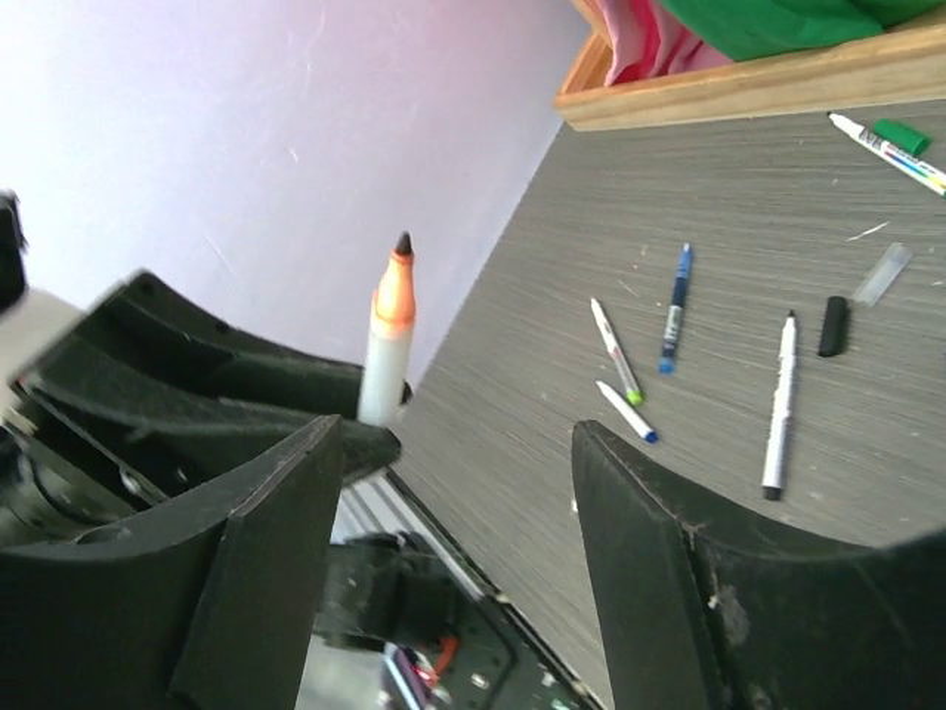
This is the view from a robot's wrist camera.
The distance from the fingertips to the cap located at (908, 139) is 418 mm.
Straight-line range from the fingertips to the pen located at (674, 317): 374 mm.
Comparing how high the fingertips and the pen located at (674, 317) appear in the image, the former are lower.
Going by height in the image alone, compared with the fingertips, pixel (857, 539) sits lower.
